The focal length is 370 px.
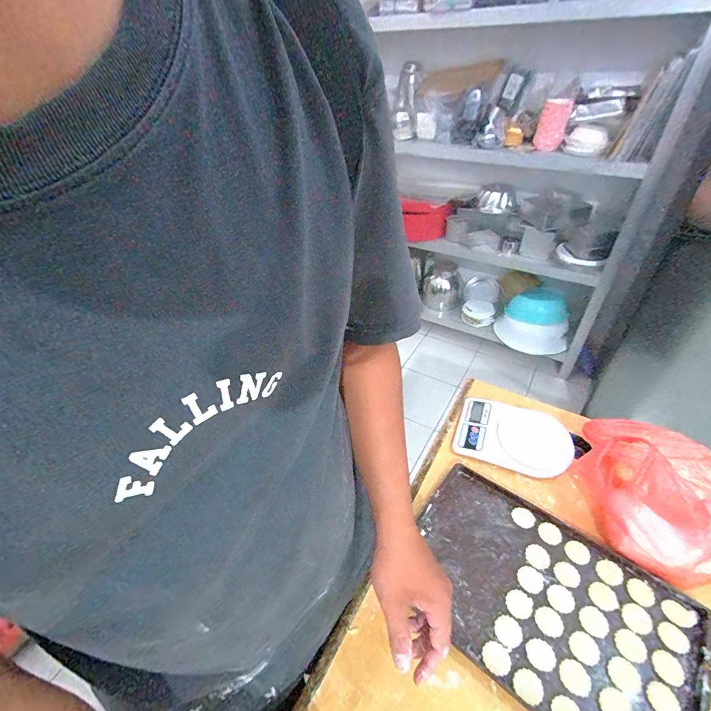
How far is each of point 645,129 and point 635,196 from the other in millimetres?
221

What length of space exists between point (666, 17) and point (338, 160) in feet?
5.319

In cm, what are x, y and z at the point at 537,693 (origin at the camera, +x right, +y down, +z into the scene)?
(21.9, 40.6, 44.4)

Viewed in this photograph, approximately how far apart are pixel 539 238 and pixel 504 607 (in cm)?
151.5

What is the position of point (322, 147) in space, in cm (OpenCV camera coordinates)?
(-1.7, -10.8, 19.1)

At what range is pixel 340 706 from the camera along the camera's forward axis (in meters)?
0.444

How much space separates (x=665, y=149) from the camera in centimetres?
117.7

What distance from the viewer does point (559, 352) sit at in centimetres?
180.8

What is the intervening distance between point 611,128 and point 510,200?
41.0cm

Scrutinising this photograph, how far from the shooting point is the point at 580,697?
438mm

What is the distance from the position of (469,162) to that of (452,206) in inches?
10.83

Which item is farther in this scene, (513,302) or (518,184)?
(513,302)

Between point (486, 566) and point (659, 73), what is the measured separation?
4.981 ft

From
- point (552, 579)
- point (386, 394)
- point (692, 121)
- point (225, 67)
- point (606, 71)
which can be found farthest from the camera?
point (606, 71)

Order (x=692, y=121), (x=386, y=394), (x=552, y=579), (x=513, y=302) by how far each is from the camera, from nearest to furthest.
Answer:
(x=386, y=394) < (x=552, y=579) < (x=692, y=121) < (x=513, y=302)

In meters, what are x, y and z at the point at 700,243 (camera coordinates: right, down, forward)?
(1.159, -0.377, 1.243)

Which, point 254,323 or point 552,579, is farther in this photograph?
point 552,579

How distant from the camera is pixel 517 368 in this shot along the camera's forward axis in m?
1.928

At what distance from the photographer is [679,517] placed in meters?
0.506

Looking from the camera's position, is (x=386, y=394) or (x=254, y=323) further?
(x=386, y=394)

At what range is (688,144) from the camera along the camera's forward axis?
1.116 metres

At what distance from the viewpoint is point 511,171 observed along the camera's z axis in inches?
59.60

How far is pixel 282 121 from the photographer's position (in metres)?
0.175
